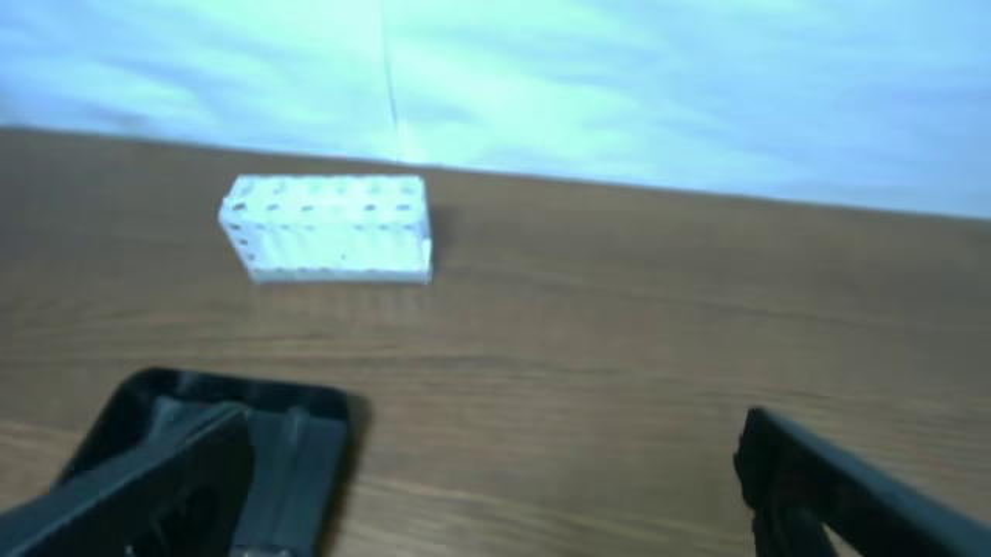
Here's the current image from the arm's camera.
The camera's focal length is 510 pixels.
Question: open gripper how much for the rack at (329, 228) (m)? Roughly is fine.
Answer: about 0.10 m

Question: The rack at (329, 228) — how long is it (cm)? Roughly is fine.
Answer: about 18 cm

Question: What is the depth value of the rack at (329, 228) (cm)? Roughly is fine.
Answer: about 45 cm

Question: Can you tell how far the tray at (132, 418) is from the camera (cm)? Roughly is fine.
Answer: about 39 cm

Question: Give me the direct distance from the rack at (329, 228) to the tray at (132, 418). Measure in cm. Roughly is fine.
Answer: about 21 cm

